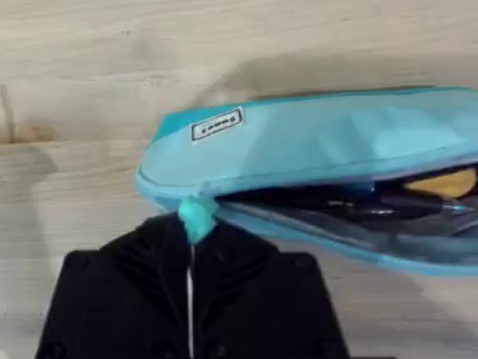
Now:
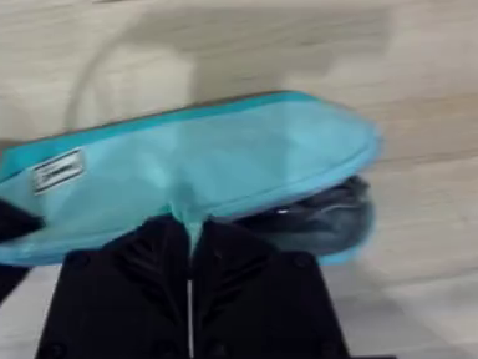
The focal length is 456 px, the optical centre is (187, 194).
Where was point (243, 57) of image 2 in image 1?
[406, 52]
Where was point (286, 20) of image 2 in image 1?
[458, 16]
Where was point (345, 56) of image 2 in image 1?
out of view
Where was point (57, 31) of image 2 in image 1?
[222, 18]
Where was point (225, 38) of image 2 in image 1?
[389, 31]
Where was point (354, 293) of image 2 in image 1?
out of view
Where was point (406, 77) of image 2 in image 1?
out of view
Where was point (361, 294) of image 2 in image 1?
out of view
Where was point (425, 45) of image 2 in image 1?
out of view
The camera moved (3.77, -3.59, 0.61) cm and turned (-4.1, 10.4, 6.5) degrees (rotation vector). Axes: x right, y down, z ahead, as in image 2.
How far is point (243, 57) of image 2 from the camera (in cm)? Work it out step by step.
Same point in image 1: (406, 52)
Lens distortion: small
Corrected for the turn = (406, 52) rotated by (4.1, -10.4, -6.5) degrees = (298, 7)
Shift in x = 298 - 243 = 55 px
Pixels from centre = 298 - 187 = 111 px
Depth = (focal length · move right - pixels from centre · move ahead) / shift = (456 · 3.77 - 111 · 0.61) / 55 = (1719.12 - 67.71) / 55 = 1651.41 / 55 = 30.0 cm
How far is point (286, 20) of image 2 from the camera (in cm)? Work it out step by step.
Same point in image 1: (458, 16)
Lens distortion: small
Corrected for the turn = (458, 16) rotated by (4.1, -10.4, -6.5) degrees = (341, -30)
Shift in x = 341 - 286 = 55 px
Pixels from centre = 341 - 187 = 154 px
Depth = (focal length · move right - pixels from centre · move ahead) / shift = (456 · 3.77 - 154 · 0.61) / 55 = (1719.12 - 93.94) / 55 = 1625.18 / 55 = 29.5 cm
